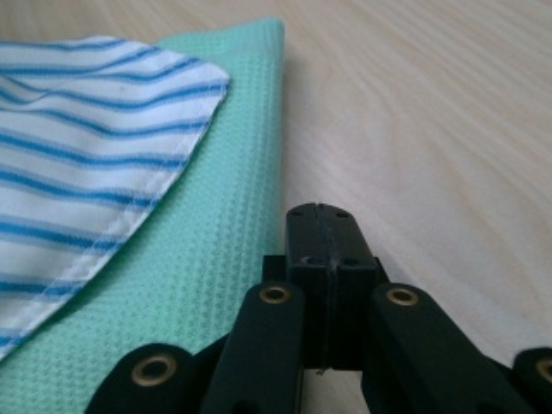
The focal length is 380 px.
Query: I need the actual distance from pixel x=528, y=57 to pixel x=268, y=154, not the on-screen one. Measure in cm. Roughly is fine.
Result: 12 cm
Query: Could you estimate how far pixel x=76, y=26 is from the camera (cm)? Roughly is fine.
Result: 20 cm
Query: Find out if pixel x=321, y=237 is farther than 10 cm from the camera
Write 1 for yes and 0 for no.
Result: 0
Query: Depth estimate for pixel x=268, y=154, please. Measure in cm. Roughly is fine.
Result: 11 cm
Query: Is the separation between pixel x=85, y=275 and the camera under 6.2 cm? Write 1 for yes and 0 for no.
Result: 0
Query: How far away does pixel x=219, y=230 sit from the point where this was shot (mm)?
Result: 94 mm
